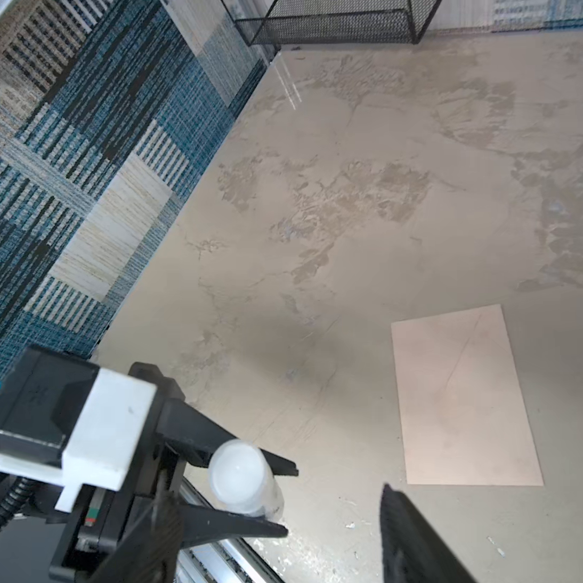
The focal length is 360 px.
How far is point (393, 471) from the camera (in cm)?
36.4
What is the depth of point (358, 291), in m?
0.456
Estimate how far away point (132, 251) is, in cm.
72.4
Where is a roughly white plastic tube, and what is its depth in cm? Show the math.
Position in the image: (242, 482)
Edges: (216, 498), (271, 471)
Span in pixels = sqrt((271 - 216)^2 + (498 - 471)^2) = 61 px
Actual span ≈ 2.6 cm
Distance = focal length * actual span / span in pixels = 360 * 2.6 / 61 = 15.3 cm
